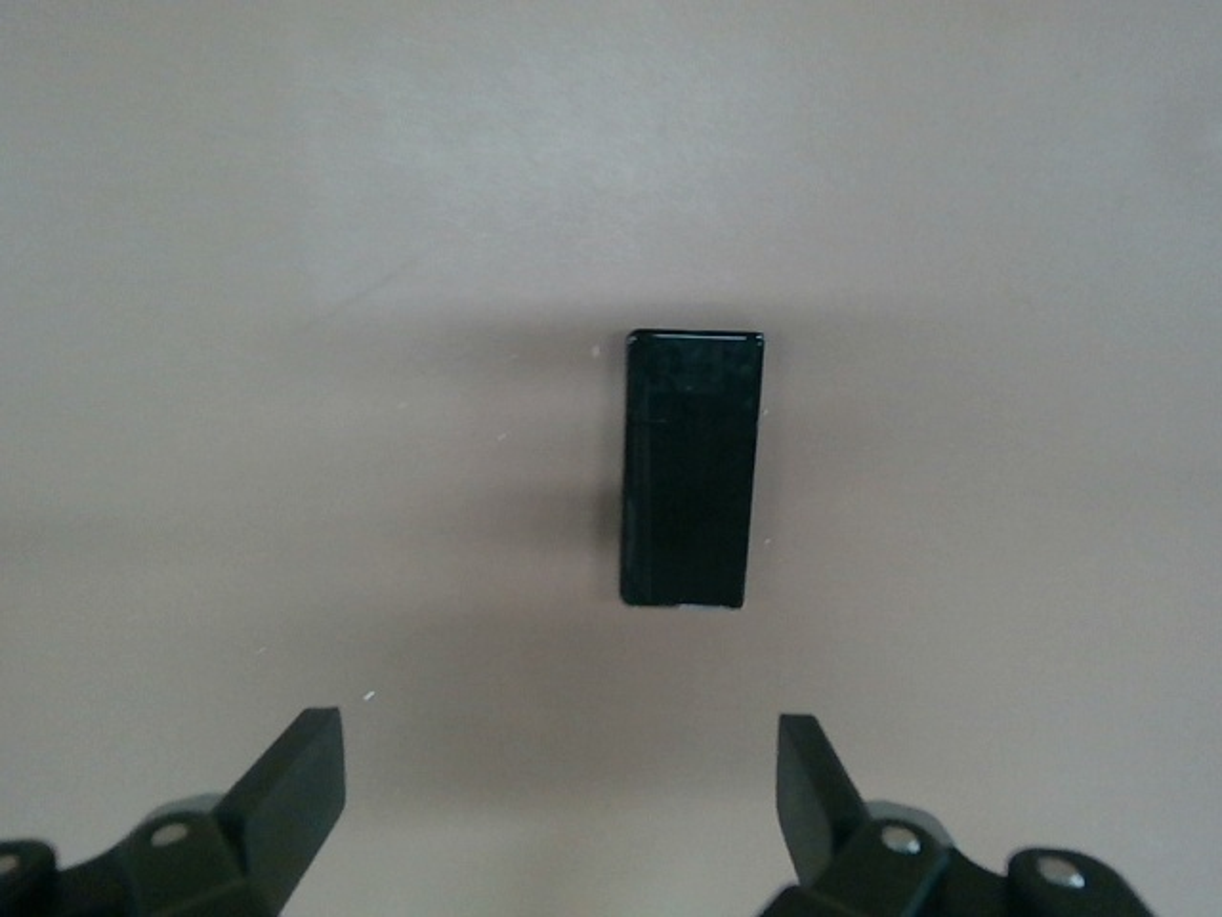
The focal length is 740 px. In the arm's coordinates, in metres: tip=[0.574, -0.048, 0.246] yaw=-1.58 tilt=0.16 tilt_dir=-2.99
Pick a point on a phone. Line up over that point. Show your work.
Phone: at (688, 469)
Spot straight below the gripper: (579, 449)
Gap right in the image: about 0.058 m
Gap up in the image: about -0.009 m
Image right, in the arm's axes = (cos(yaw), sin(yaw)) = (cos(-1.58), sin(-1.58)) = (-0.009, -1.000)
Image up, in the arm's axes = (-sin(yaw), cos(yaw)) = (1.000, -0.009)
Move = gap right * image right + gap up * image up = 0.058 * (-0.009, -1.000) + (-0.009) * (1.000, -0.009) = (-0.010, -0.058) m
Target = tip + move = (0.574, -0.048) + (-0.010, -0.058) = (0.564, -0.106) m
Distance to move = sqrt((-0.010)^2 + (-0.058)^2) = 0.059 m
Lined up before the move (within 0.02 m)? 0.059 >= 0.02, so no
